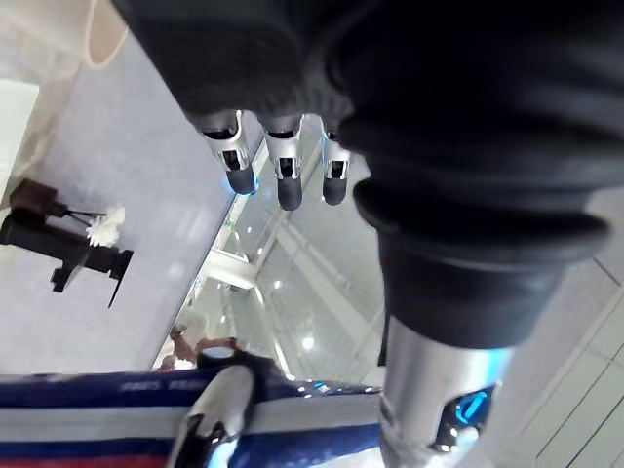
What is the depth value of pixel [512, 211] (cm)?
6.2 cm

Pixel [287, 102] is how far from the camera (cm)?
8.6 cm

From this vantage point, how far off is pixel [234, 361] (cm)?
13.4 cm

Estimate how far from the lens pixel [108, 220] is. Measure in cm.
52.2 cm

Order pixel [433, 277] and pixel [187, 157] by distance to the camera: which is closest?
pixel [433, 277]

